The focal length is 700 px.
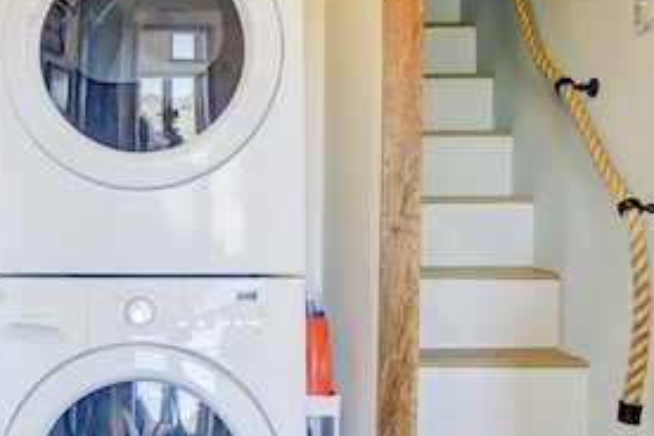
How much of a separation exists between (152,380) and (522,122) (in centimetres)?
167

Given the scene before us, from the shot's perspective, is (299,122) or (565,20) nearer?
(299,122)

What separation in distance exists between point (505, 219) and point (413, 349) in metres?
1.01

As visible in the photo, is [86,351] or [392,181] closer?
[86,351]

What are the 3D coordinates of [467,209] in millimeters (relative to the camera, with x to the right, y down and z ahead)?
(440, -35, 2489)

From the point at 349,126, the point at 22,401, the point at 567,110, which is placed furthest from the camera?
the point at 567,110

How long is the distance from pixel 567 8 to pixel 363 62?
2.51 ft

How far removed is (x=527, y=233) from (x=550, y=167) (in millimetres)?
271

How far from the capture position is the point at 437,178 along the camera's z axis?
265cm

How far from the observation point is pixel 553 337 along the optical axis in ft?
7.60

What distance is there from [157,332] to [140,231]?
8.3 inches

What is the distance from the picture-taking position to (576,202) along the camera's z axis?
7.25 feet

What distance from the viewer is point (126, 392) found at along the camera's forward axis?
1446 millimetres

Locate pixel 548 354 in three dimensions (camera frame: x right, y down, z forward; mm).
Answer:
(604, 382, 2240)

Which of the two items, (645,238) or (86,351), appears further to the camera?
(645,238)

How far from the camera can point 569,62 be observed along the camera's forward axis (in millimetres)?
2164

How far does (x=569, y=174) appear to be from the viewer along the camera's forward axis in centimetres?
225

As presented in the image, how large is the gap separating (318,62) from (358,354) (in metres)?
0.94

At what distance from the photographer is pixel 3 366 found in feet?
4.38

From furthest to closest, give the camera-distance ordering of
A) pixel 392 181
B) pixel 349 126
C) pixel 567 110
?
pixel 567 110, pixel 349 126, pixel 392 181

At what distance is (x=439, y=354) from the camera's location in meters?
2.19

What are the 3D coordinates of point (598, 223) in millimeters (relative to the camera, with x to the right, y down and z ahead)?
(693, 7, 2083)

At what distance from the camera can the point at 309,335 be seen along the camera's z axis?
1891 millimetres
